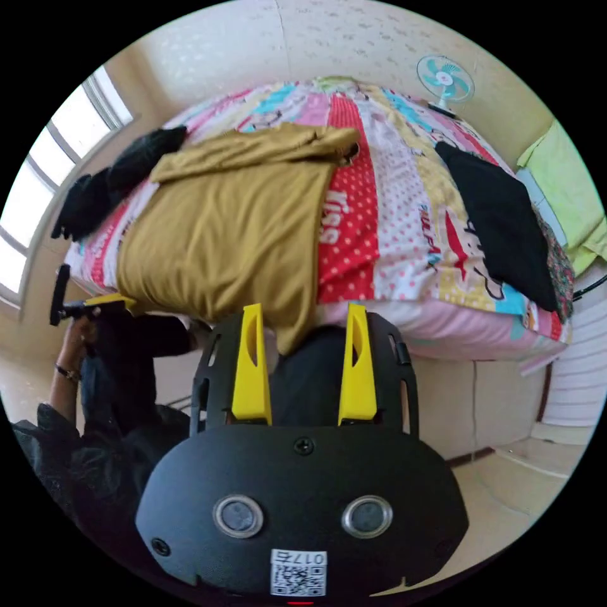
Input: Distance of the mustard-yellow ribbed long sleeve shirt at (234, 234) from the lens? A rough figure will do. If it isn't there, say 'None'.
Output: Close to 20 cm.
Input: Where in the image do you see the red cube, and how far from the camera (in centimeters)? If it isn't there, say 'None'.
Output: None
Input: What's the as-the-crow-flies distance from point (377, 207) to point (402, 315)? A rough figure will do.
Output: Roughly 15 cm.
